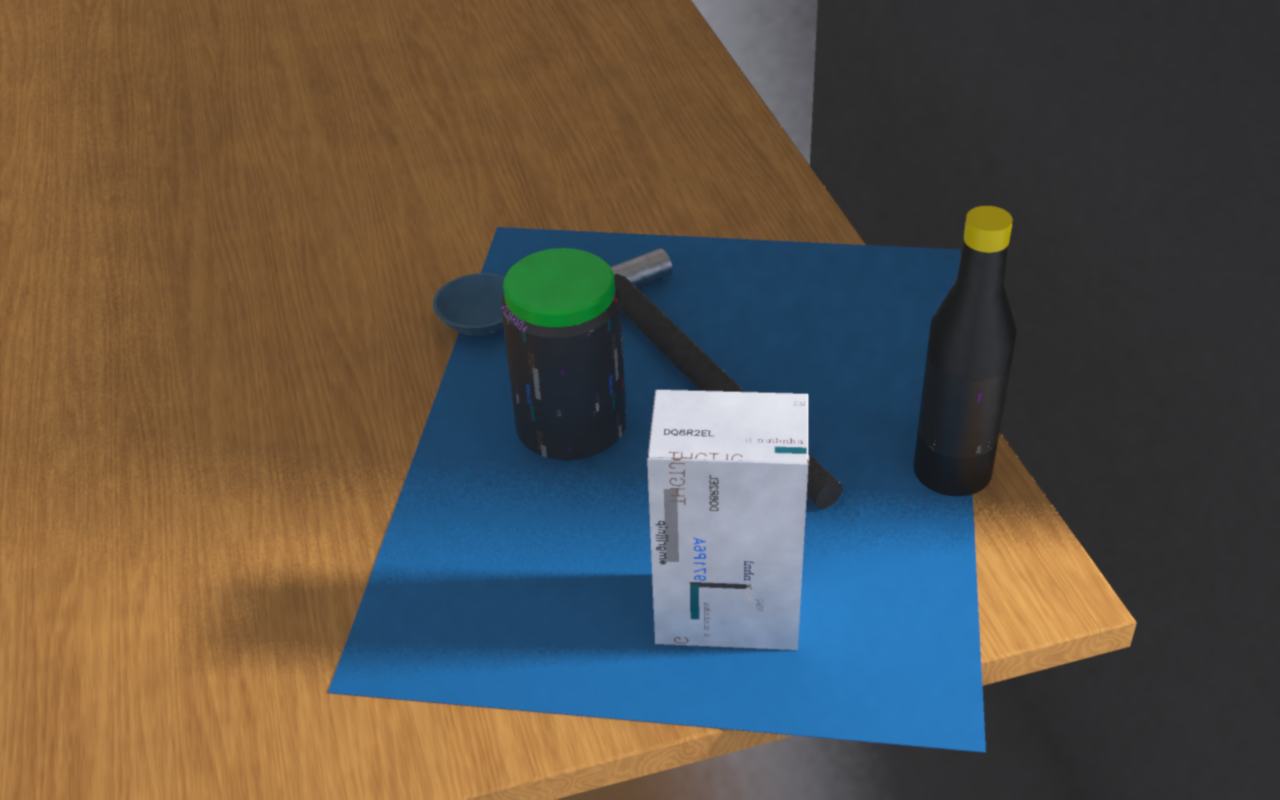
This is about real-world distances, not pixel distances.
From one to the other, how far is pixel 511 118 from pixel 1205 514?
813 mm

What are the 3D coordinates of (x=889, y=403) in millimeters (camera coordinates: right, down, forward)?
(202, 3, 1187)

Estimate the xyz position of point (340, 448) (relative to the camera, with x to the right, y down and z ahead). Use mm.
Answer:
(-239, 39, 1170)

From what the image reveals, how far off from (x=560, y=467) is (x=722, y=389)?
14.4 centimetres

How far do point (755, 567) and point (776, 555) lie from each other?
18 mm

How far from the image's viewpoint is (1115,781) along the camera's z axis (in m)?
1.75

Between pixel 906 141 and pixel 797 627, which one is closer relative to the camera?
pixel 797 627

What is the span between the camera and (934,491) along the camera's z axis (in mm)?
1109

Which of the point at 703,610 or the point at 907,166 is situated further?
the point at 907,166

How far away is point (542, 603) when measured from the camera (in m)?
1.04

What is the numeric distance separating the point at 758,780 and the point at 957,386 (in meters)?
0.99

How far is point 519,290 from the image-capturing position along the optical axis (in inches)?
42.20

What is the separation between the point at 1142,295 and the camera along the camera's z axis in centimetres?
147.0

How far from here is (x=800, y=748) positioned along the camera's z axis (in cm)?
192.2

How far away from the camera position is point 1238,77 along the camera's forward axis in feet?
4.10

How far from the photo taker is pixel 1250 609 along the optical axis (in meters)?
1.40

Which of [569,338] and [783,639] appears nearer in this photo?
[783,639]
